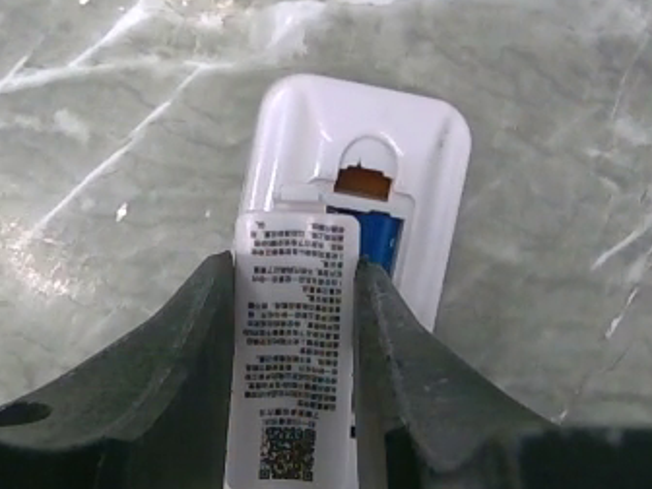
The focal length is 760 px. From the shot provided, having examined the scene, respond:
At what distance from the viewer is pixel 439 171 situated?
0.553ft

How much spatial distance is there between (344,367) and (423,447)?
8.5 centimetres

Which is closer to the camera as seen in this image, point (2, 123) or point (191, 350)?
point (191, 350)

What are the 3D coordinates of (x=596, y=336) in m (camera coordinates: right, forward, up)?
(0.071, 0.201, -0.024)

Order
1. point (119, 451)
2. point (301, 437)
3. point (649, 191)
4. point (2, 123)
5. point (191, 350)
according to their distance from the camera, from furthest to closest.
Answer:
point (649, 191)
point (2, 123)
point (301, 437)
point (191, 350)
point (119, 451)

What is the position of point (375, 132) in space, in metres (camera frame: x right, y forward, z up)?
(0.011, 0.164, 0.024)

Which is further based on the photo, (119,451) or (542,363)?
(542,363)

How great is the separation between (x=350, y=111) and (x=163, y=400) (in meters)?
0.095

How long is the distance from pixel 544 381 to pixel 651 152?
0.066m

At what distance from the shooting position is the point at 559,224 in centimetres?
19.5

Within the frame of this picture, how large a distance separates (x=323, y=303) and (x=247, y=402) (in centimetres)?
2.4

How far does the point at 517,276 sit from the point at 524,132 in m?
0.037

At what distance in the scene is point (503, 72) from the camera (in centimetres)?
18.6

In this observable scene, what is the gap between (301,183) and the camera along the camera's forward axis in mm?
163

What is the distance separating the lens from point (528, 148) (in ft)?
0.624

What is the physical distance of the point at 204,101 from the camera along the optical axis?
0.178 metres

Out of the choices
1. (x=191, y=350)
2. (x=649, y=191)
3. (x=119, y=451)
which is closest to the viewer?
(x=119, y=451)

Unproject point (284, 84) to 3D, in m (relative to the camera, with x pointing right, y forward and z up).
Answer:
(-0.009, 0.165, 0.035)

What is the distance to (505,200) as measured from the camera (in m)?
0.192

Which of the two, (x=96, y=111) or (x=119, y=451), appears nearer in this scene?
(x=119, y=451)

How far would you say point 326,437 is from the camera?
150 mm

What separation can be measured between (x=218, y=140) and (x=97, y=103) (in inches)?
1.14

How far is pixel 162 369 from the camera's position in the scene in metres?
0.093
